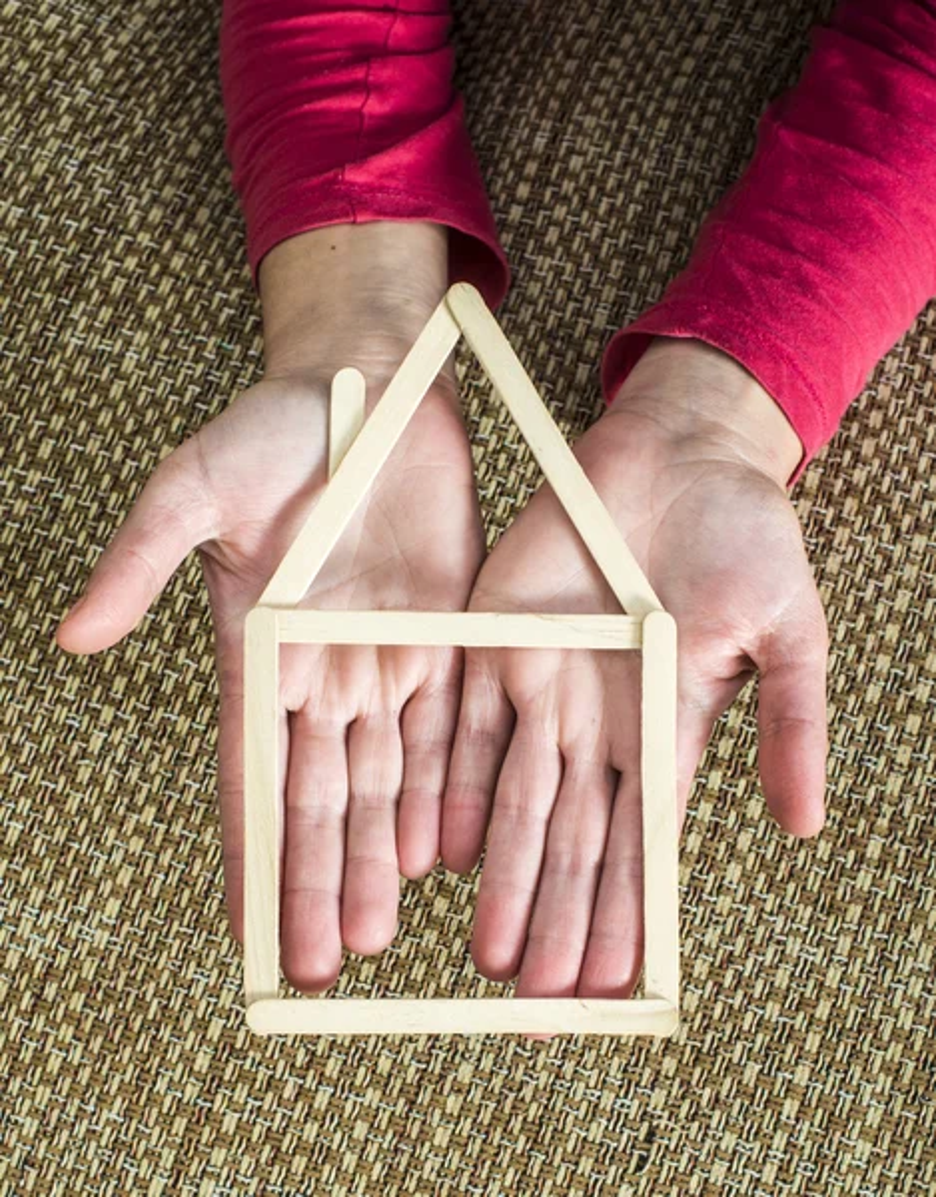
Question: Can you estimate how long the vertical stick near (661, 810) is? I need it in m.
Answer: 0.106 m

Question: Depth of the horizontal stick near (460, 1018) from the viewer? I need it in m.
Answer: 0.531 m

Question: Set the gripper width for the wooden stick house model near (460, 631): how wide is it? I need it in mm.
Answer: 115 mm

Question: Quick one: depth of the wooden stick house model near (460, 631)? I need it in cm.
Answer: 54.2 cm

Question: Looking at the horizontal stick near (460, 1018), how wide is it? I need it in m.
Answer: 0.009 m

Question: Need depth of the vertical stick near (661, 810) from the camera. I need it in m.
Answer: 0.539 m

